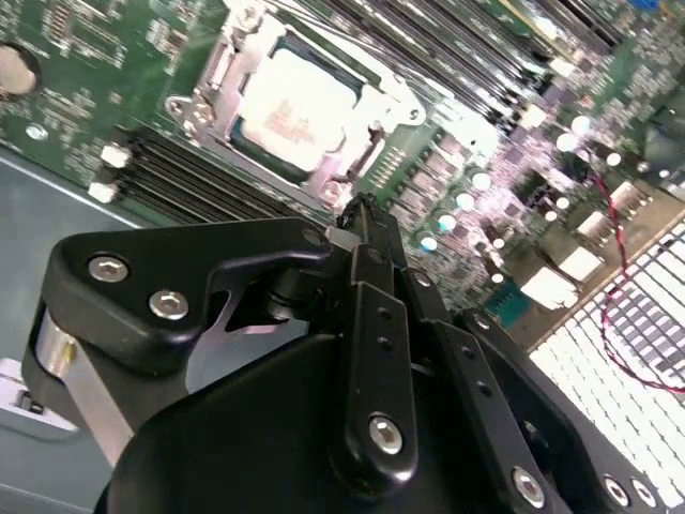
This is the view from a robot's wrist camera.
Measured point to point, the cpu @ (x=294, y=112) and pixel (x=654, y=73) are 16 cm apart.
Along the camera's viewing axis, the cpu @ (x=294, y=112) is 19 cm out.
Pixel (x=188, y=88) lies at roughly 19 cm from the camera.
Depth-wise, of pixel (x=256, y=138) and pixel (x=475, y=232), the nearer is pixel (x=256, y=138).
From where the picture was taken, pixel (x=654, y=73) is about 19 cm away.
